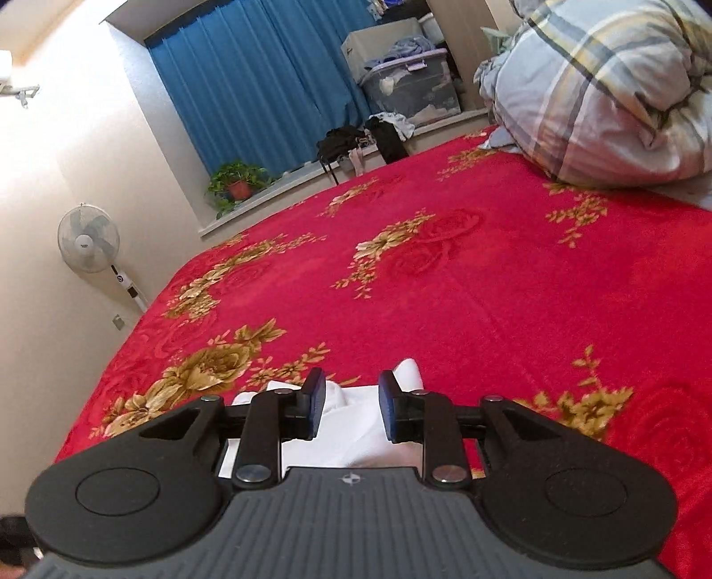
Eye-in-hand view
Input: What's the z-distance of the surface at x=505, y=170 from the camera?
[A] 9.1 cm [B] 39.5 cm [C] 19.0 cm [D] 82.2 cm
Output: D
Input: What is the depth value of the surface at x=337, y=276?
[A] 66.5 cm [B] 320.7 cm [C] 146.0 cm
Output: A
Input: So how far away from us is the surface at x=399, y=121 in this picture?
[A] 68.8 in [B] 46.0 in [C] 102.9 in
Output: A
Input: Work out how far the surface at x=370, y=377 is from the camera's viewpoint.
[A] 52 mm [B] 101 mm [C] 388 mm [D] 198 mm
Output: C
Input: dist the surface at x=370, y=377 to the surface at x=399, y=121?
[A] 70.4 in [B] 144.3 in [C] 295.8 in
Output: A
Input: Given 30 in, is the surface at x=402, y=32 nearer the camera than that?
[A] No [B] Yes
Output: A
